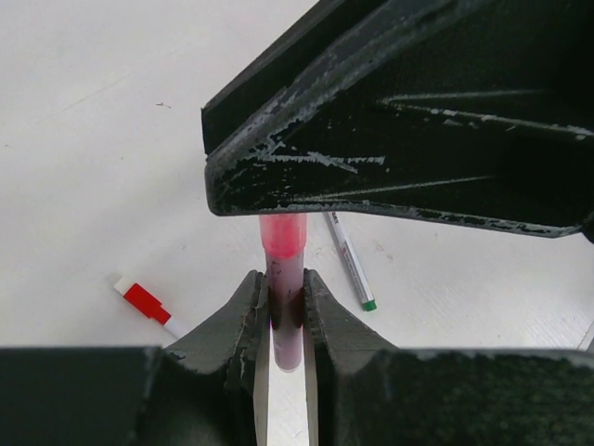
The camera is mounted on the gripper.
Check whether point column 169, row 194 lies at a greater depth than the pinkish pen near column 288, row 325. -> Yes
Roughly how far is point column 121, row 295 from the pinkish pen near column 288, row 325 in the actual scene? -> 0.184m
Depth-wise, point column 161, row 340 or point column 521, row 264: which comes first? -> Point column 161, row 340
